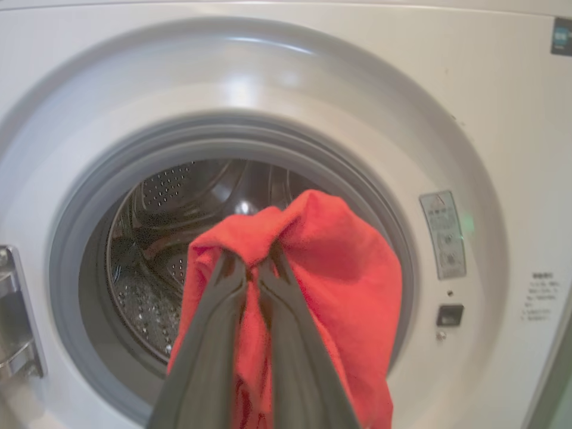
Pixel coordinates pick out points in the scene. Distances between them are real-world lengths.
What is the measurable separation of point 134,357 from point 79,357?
5.6cm

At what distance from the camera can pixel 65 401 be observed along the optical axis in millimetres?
284

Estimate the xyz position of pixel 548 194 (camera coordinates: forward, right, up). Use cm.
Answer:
(22.9, 19.6, 1.5)

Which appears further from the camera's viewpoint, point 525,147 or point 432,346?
point 432,346

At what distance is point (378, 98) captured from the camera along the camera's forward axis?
21.3 centimetres

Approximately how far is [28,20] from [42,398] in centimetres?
34.9

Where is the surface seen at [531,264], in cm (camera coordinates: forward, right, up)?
(24.6, 19.5, -4.0)

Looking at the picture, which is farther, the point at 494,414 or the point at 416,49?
the point at 494,414

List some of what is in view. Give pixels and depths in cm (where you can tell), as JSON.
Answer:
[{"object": "washer", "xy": [507, 120], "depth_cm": 21.2}, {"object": "red garment", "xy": [340, 269]}]

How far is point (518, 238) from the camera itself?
0.781 feet

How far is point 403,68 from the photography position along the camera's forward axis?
0.198 metres

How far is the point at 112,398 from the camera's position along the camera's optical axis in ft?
0.933

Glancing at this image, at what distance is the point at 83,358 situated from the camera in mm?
269

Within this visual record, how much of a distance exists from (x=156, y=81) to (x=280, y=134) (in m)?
0.098

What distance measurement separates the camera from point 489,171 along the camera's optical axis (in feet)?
0.726

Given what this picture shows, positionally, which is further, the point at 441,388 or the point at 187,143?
the point at 441,388

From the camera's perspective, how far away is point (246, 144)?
0.219 metres

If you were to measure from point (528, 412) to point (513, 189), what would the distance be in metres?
0.245
